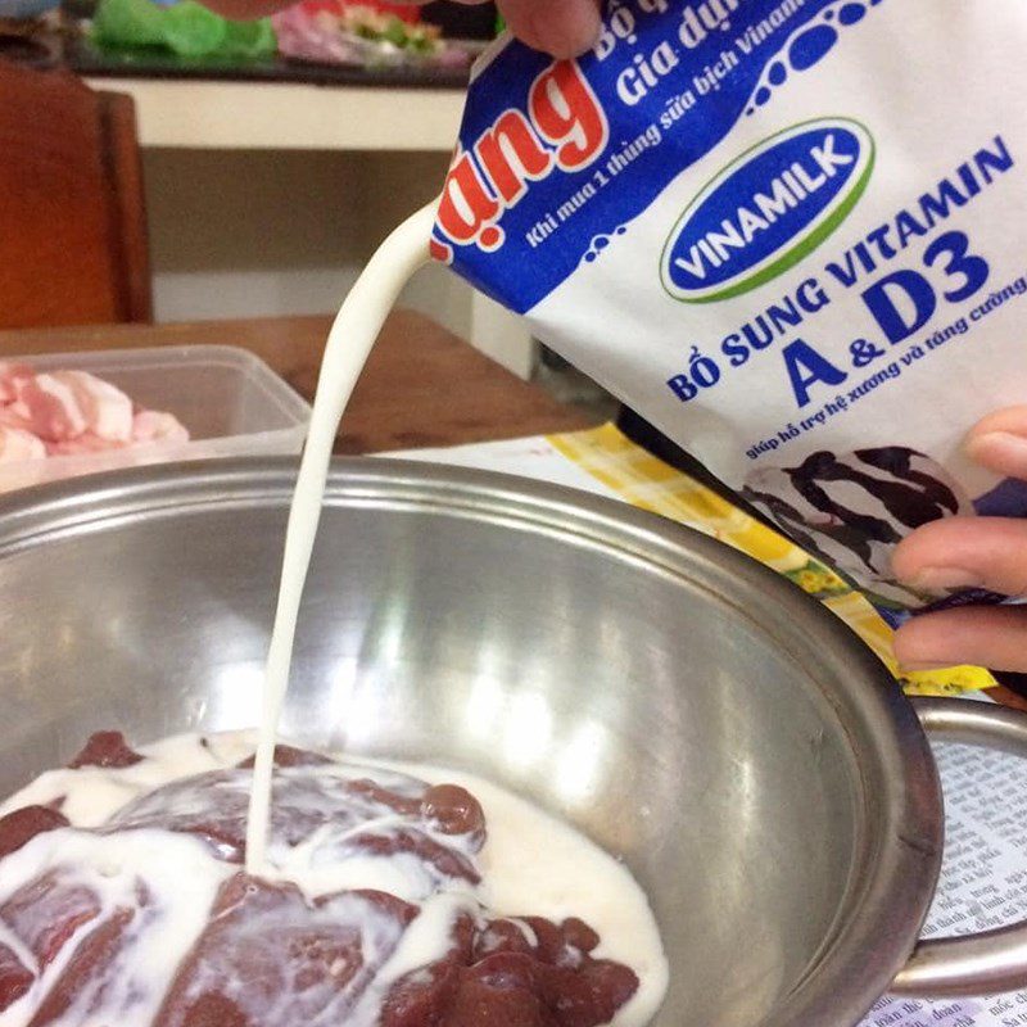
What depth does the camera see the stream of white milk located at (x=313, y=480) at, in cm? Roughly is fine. 39 centimeters
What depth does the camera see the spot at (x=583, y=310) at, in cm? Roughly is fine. 33 centimeters
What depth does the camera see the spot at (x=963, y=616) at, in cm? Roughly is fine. 35 centimeters
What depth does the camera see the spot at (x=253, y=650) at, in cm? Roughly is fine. 43 centimeters
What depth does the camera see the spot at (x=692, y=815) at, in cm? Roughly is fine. 39 centimeters
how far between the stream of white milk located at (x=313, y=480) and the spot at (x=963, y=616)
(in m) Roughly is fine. 0.14 meters
